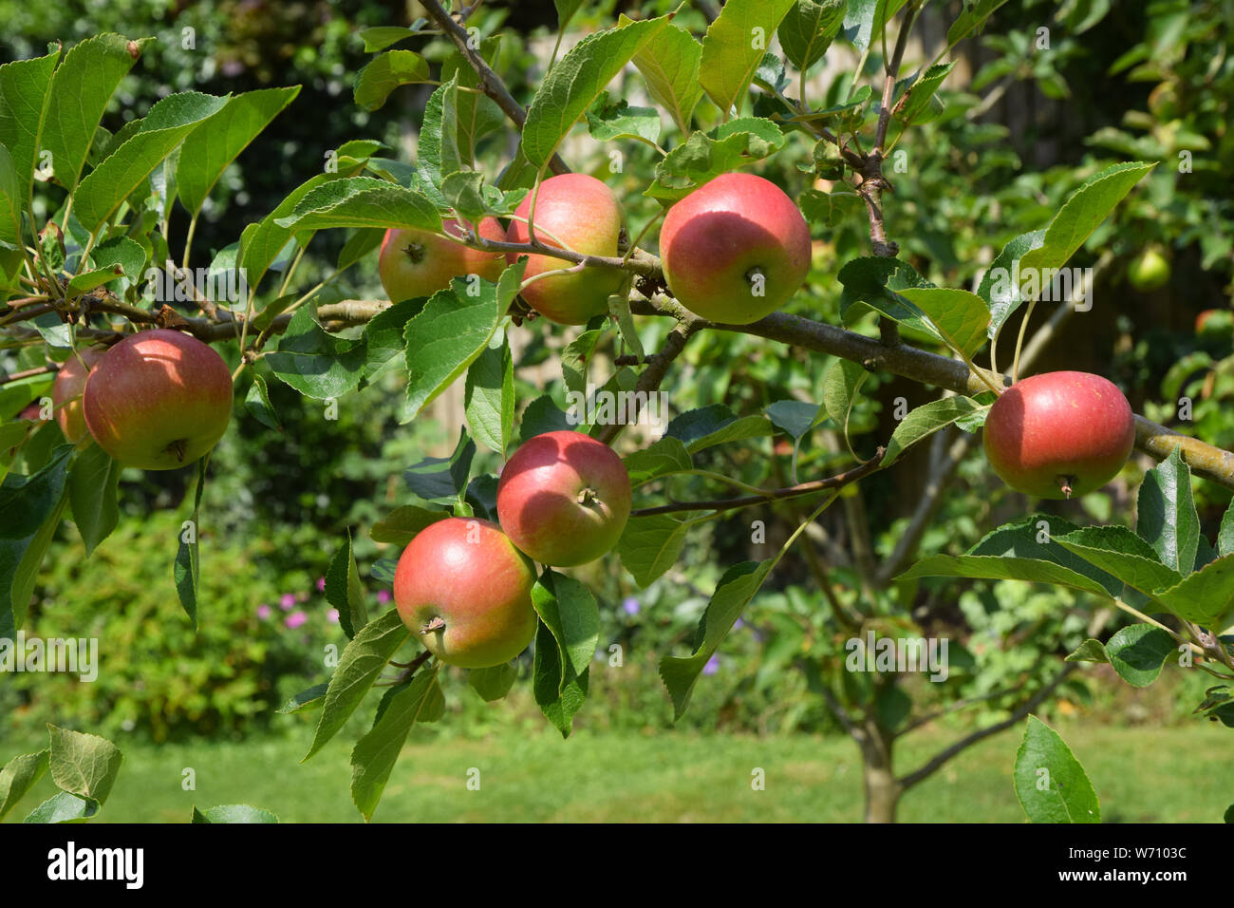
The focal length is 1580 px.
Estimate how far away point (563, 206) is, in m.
0.723
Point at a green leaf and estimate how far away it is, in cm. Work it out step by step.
Position in the image: (190, 554)
Edge pixels: (194, 629), (202, 457)
Size in the image = √((202 - 194)² + (629 - 457)²) = 172 px
True size ≈ 8.6 cm
Depth = focal length · true size / size in the image = 1580 · 8.6 / 172 = 79.0 cm
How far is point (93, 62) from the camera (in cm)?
75.0
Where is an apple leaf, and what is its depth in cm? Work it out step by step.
Position in the image: (712, 629)
Edge pixels: (673, 718), (756, 561)
Size in the image = √((756 - 673)² + (718 - 561)²) = 178 px
True size ≈ 8.6 cm
Depth = focal length · true size / size in the image = 1580 · 8.6 / 178 = 76.3 cm
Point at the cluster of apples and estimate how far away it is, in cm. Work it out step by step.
Position in the image: (585, 217)
Edge pixels: (382, 258), (807, 243)
Size in the image = √((807 - 382)² + (258 - 243)²) = 425 px
True size ≈ 18.9 cm
Depth = focal length · true size / size in the image = 1580 · 18.9 / 425 = 70.3 cm
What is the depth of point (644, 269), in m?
0.734
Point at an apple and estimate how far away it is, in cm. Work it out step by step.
Position in the image: (735, 249)
Edge pixels: (673, 292), (796, 208)
Size in the image = √((796 - 673)² + (292 - 208)²) = 149 px
True size ≈ 6.5 cm
Depth = focal length · true size / size in the image = 1580 · 6.5 / 149 = 68.9 cm
